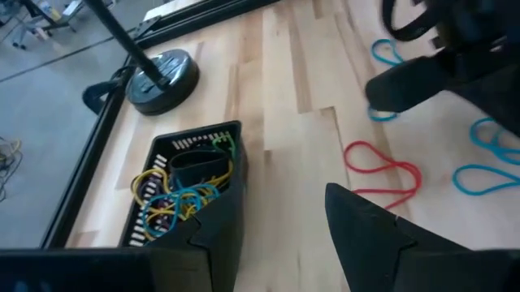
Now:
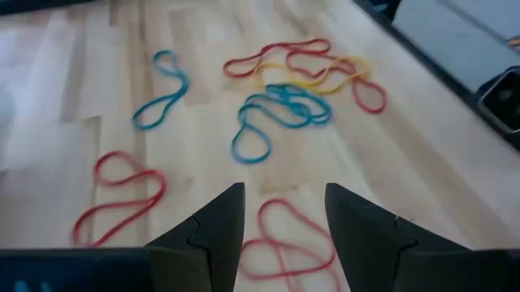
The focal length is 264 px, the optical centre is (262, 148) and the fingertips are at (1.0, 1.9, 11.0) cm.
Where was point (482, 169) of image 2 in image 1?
out of view
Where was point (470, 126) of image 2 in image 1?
out of view
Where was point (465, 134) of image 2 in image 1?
out of view
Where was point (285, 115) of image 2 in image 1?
out of view
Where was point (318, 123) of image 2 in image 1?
out of view
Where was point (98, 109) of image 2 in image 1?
[330, 100]
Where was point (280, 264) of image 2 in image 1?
out of view
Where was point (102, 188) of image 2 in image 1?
[355, 174]
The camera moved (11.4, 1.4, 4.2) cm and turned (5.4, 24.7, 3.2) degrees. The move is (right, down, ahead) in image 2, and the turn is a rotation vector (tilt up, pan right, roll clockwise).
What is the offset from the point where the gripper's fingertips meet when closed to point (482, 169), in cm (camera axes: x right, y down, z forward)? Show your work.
Match in image 1: out of view, so can't triangulate
Depth by eye ≈ 22.1 cm
Right of the camera ≈ 18.7 cm
Down from the camera ≈ 1.8 cm
From the fingertips = (right, down, depth) − fingertips = (18.7, 1.8, 22.1) − (1.0, 1.9, 11.0) = (17.7, -0.1, 11.1) cm
If I closed now, would that point be between the fingertips? no
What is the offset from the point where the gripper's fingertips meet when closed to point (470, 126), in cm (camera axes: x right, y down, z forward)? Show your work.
Match in image 1: out of view, so can't triangulate
Depth by eye ≈ 24.9 cm
Right of the camera ≈ 19.9 cm
Down from the camera ≈ -2.1 cm
From the fingertips = (right, down, depth) − fingertips = (19.9, -2.1, 24.9) − (1.0, 1.9, 11.0) = (18.9, -4.0, 13.9) cm
If I closed now, would that point be between the fingertips? no
